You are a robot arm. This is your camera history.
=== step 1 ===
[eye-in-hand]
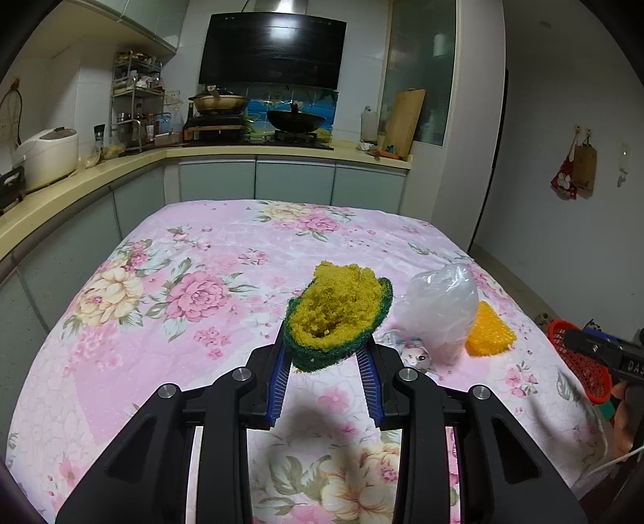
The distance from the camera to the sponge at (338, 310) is 9 centimeters.
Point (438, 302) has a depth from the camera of 18 centimeters.
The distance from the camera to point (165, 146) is 101 centimeters.
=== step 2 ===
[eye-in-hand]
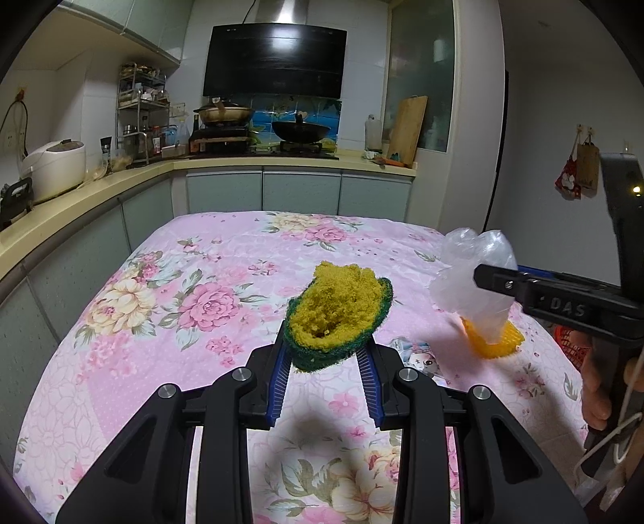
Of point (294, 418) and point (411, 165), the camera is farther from point (411, 165).
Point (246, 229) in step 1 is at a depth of 40 centimeters.
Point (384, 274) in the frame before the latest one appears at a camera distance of 34 centimeters.
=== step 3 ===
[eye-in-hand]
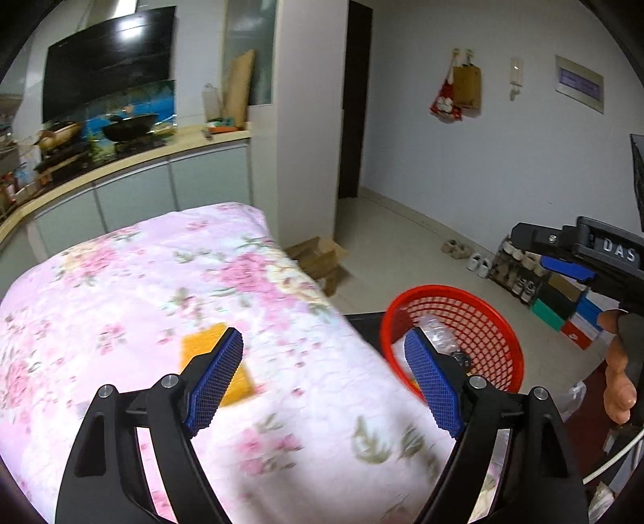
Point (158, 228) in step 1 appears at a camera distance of 36 centimeters.
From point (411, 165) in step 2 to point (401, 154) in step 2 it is 9 centimeters.
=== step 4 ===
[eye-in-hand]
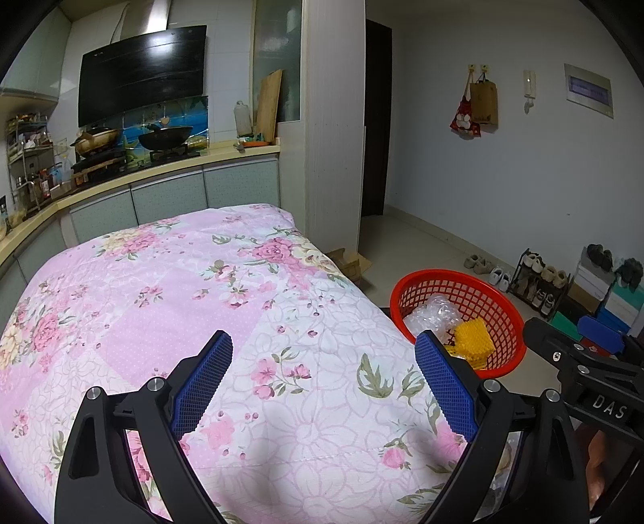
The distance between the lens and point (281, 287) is 29 centimeters.
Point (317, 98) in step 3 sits 81 centimeters from the camera.
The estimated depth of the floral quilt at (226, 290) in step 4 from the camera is 29 centimeters.
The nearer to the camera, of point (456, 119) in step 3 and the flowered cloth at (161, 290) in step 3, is the flowered cloth at (161, 290) in step 3.
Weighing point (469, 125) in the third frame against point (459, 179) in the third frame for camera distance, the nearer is point (469, 125) in the third frame.
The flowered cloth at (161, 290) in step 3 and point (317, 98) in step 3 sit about 90 centimeters from each other.
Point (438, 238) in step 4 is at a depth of 203 centimeters.
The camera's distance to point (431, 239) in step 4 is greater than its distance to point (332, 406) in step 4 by 185 centimeters.
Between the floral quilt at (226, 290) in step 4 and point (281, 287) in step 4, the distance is 7 centimeters.
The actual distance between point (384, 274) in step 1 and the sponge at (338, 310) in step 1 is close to 27 centimeters.
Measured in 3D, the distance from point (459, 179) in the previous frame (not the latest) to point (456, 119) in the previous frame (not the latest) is 47 centimeters.
